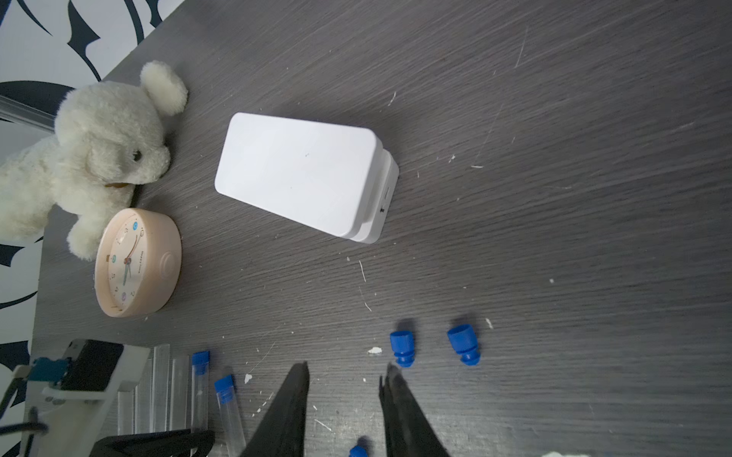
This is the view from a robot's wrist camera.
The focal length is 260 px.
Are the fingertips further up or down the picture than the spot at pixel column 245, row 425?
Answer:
up
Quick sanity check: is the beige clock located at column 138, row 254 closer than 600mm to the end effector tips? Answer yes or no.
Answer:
yes
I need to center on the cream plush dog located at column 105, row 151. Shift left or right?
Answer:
left
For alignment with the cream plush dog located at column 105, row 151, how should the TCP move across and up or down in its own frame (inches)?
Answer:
left by 10.7in, then up by 1.4in
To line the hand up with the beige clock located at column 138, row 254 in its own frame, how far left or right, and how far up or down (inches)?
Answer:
left by 9.9in, then down by 2.7in
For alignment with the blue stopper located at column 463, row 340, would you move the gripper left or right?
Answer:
right
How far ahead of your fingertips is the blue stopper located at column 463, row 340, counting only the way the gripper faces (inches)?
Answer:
2.0in
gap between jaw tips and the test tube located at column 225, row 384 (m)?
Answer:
0.216m
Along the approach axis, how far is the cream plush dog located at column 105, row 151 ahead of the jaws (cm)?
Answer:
22.1cm
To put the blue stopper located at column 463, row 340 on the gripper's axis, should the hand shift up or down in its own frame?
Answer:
down
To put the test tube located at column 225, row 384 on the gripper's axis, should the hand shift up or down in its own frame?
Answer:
down
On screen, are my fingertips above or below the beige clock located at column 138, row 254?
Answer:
below
